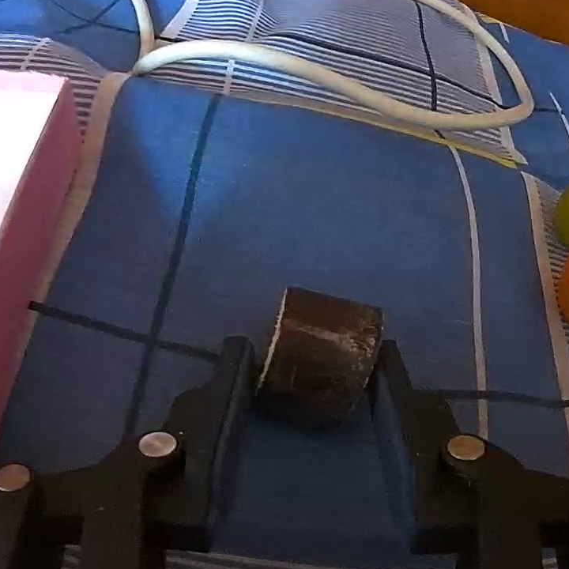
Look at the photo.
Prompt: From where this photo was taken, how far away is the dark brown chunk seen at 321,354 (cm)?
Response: 10.4 centimetres

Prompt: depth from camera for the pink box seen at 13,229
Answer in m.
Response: 0.096 metres

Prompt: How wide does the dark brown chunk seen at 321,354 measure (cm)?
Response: 2.4 centimetres

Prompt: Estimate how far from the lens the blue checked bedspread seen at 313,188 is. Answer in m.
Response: 0.160 metres

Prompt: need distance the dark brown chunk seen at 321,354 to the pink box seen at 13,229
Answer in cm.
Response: 7.6 centimetres

